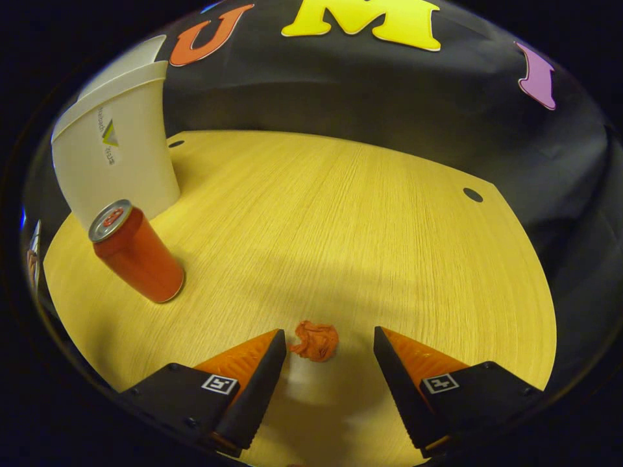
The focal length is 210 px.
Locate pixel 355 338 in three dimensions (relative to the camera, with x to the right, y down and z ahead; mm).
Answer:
(38, 109, 163)

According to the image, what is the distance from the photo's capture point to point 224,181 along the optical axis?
332 mm

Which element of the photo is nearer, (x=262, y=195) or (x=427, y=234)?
(x=427, y=234)

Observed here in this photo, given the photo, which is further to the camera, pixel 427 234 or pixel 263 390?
pixel 427 234

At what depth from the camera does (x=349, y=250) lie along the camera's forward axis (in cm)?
23.6

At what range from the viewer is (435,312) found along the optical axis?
0.177 m

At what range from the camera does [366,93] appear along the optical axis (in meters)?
0.351

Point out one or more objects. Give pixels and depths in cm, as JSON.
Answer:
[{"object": "orange crumpled paper", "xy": [315, 340], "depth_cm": 15.3}]

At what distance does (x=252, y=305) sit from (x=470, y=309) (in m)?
0.244

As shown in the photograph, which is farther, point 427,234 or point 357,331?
point 427,234

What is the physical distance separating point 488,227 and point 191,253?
0.471 meters

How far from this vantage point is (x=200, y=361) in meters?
0.138

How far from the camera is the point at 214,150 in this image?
0.434 metres

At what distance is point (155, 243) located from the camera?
0.506ft

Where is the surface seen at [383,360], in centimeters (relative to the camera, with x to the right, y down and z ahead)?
(4.7, 9.9, 11.0)

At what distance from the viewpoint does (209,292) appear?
19.2cm

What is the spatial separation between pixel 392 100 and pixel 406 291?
17.43 inches

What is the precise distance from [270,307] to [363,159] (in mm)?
368
